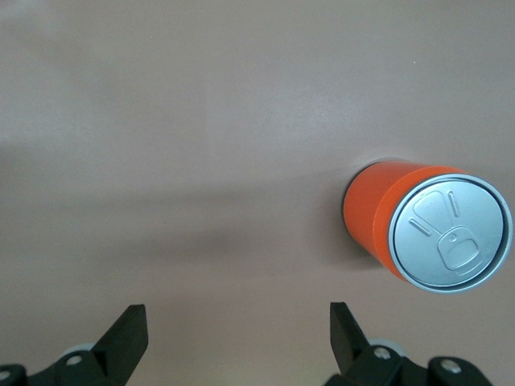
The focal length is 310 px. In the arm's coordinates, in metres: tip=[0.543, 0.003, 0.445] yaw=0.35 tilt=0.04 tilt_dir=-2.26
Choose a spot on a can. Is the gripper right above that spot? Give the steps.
Can: at (435, 223)
Going straight down, the gripper lands at: (259, 193)
Offset right in the picture ~ 0.239 m
Offset up in the picture ~ -0.015 m
Picture right, in the arm's axes = (cos(yaw), sin(yaw)) = (cos(0.35), sin(0.35)) = (0.939, 0.343)
Picture up, in the arm's axes = (-sin(yaw), cos(yaw)) = (-0.343, 0.939)
Move = offset right * picture right + offset up * picture up = 0.239 * (0.939, 0.343) + (-0.015) * (-0.343, 0.939) = (0.230, 0.068) m
Target = tip + move = (0.543, 0.003) + (0.230, 0.068) = (0.773, 0.071) m
Length of the move = sqrt(0.230**2 + 0.068**2) = 0.240 m
Lined up (within 0.02 m)? 0.240 >= 0.02, so no
